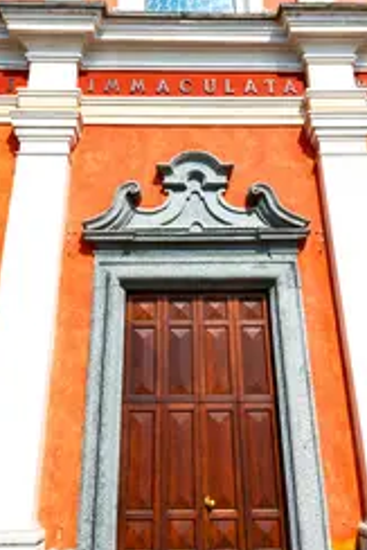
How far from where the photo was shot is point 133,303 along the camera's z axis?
6081mm

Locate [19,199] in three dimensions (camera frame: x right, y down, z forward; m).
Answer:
(-1.83, -0.84, 6.15)

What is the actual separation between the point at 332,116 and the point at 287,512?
4.45 meters

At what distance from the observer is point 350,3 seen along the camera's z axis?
7.00 m

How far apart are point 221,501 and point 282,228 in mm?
2897

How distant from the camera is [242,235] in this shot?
19.9 ft

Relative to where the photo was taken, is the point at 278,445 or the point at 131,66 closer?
the point at 278,445

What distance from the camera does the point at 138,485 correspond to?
5.43m

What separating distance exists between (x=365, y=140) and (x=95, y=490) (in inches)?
191

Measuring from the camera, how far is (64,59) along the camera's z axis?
688 cm

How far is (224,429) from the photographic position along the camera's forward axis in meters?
5.60

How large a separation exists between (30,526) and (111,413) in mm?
1203

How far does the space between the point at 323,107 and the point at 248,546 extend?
4.93m

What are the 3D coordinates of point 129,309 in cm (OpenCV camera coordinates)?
(-59, 38, 604)

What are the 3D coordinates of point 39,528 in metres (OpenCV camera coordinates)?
(-1.31, 2.30, 5.06)

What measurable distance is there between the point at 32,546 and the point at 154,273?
111 inches

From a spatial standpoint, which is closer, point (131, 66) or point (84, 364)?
point (84, 364)

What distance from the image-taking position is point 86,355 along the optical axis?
5.72 metres

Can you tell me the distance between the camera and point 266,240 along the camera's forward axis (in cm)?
610

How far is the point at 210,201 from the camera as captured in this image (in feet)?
20.6

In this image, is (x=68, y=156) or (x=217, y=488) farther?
(x=68, y=156)
